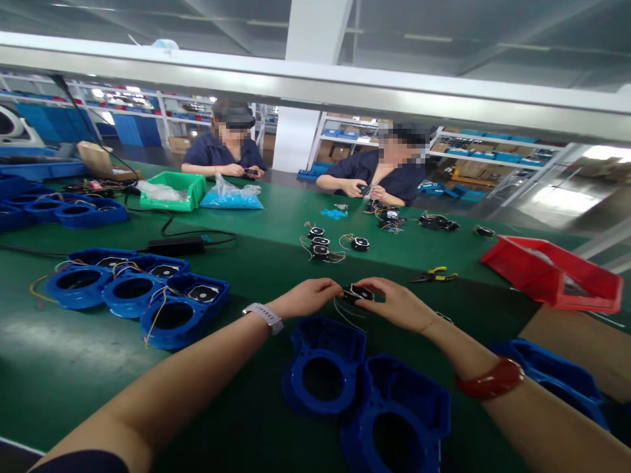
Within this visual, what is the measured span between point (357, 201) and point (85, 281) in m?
1.124

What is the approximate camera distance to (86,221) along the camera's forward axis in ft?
1.526

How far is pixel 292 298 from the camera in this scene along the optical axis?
0.933 feet

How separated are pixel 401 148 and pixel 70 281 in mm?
1394

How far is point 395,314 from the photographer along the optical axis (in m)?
0.313

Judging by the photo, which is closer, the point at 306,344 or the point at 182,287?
the point at 306,344

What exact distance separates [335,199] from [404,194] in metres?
0.347

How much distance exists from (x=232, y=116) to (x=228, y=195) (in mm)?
562

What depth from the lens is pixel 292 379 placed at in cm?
24.8

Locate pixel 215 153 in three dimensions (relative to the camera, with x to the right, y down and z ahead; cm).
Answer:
(-53.5, -58.7, 104.6)

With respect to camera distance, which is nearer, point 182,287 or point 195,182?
point 182,287

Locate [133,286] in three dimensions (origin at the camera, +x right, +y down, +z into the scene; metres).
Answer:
(-0.335, 0.124, 0.336)

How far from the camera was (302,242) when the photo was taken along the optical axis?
60.1cm

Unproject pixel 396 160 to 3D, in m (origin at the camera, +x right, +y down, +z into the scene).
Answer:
(0.391, -0.497, 1.079)

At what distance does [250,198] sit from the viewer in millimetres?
773

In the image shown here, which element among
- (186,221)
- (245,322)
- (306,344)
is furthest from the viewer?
(186,221)

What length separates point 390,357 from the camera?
11.98 inches

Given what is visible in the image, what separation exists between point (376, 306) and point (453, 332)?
0.097 m

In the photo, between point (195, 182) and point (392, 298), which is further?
point (195, 182)

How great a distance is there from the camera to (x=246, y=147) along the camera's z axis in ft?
3.705

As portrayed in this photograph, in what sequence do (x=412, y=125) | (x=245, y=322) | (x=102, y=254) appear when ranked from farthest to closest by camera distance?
(x=412, y=125) > (x=102, y=254) > (x=245, y=322)

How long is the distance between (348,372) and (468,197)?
580.4cm

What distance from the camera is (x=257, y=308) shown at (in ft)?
0.895
